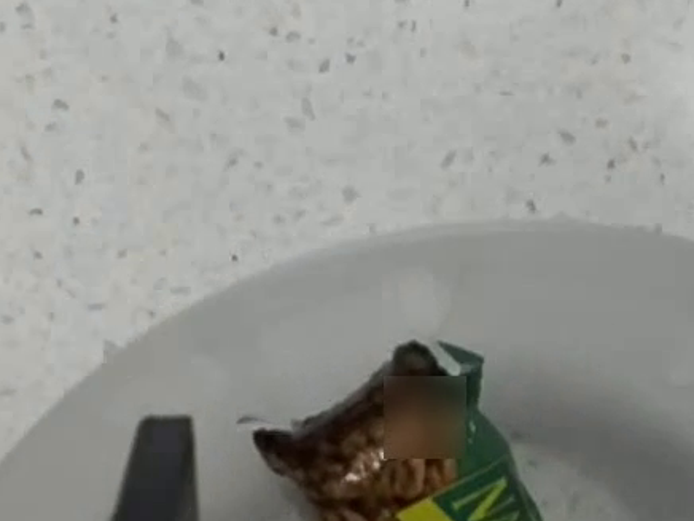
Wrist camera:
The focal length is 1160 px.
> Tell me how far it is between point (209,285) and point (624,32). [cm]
10.3 centimetres.
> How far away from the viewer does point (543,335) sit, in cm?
22.4 centimetres.
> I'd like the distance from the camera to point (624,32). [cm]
25.0 centimetres.
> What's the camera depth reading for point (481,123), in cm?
25.1 centimetres.
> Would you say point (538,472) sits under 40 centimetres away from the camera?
Yes.
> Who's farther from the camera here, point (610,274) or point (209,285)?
Point (209,285).
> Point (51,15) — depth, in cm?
25.0 centimetres.
